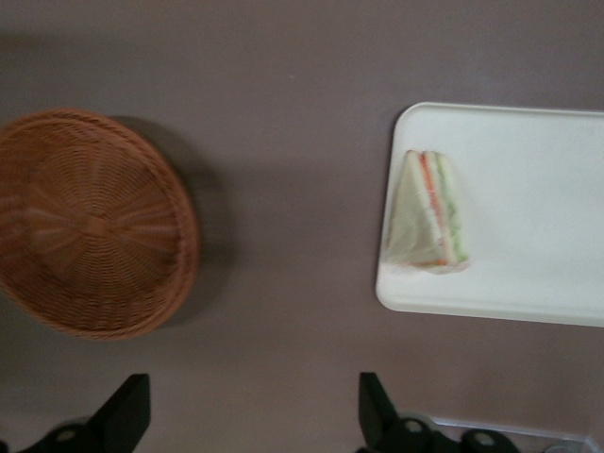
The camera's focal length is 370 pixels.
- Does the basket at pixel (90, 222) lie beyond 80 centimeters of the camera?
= No
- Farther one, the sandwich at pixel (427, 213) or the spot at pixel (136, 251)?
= spot at pixel (136, 251)
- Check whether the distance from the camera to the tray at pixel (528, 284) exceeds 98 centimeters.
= No
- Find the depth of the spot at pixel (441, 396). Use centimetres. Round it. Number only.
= 54
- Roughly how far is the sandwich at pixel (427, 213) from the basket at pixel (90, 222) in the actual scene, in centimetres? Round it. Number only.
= 43
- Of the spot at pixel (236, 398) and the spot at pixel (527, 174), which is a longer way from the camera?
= spot at pixel (236, 398)
